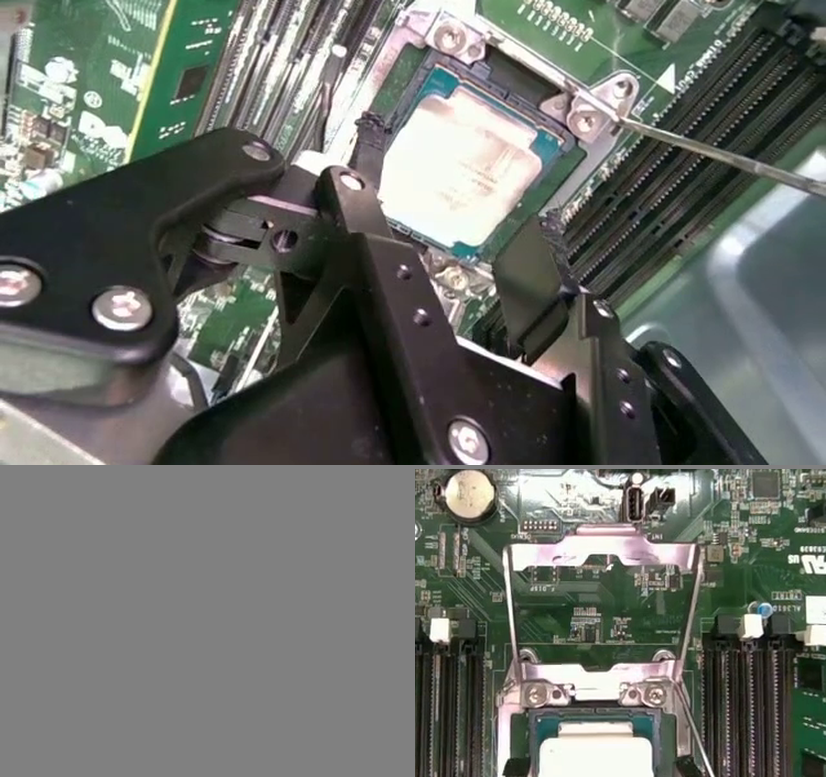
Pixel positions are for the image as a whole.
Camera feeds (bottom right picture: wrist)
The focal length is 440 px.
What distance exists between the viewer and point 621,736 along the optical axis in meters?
0.168

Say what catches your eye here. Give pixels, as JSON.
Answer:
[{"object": "cpu cover", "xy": [602, 555]}]

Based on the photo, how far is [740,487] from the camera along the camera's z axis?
186 millimetres

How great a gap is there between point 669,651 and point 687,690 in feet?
0.057

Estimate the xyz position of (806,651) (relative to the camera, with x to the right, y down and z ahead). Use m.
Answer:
(0.070, 0.010, 0.172)

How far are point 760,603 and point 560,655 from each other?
84mm

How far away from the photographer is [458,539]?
170 mm

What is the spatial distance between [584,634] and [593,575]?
0.024 m

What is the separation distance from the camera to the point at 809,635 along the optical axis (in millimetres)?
168

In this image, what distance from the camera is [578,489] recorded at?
0.177 m

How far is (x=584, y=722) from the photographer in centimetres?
16.9

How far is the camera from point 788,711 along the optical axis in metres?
0.180

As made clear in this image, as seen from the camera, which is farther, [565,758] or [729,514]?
[729,514]

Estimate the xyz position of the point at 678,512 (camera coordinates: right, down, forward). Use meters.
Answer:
(0.024, -0.046, 0.182)

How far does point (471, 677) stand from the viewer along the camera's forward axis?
0.551 feet

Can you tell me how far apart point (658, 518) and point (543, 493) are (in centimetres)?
4.9
